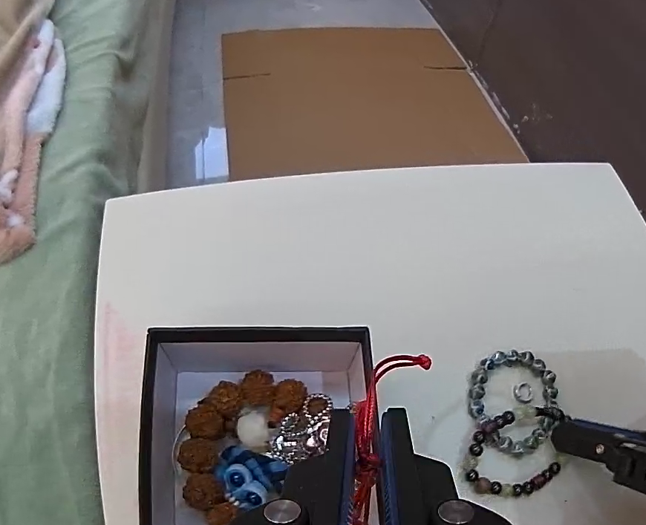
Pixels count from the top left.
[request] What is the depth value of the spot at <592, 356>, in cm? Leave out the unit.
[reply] 26.9
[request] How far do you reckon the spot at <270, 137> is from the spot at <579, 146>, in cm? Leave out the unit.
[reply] 66.5
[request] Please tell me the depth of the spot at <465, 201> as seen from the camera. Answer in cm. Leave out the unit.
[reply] 33.1
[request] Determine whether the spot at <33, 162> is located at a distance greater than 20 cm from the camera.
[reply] yep
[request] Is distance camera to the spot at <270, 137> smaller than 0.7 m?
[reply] nope
